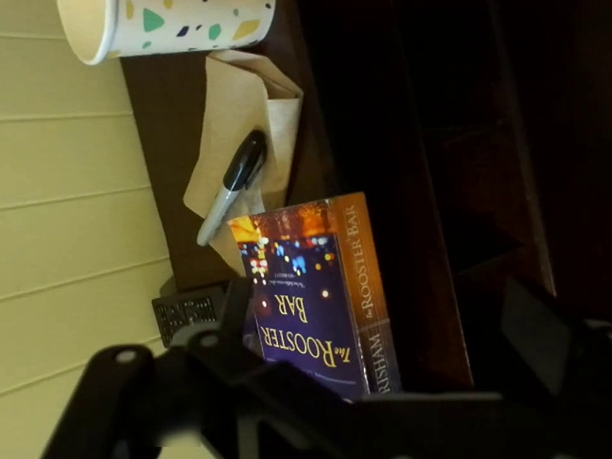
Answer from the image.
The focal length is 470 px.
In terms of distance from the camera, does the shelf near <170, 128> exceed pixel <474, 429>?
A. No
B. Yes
B
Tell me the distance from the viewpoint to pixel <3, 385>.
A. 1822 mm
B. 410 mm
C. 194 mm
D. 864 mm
B
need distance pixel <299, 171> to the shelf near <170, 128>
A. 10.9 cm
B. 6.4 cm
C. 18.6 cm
C
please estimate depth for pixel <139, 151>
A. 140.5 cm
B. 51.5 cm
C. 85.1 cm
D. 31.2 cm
B
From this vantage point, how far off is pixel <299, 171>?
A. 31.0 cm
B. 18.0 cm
A
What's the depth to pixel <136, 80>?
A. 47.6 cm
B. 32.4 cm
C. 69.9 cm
A
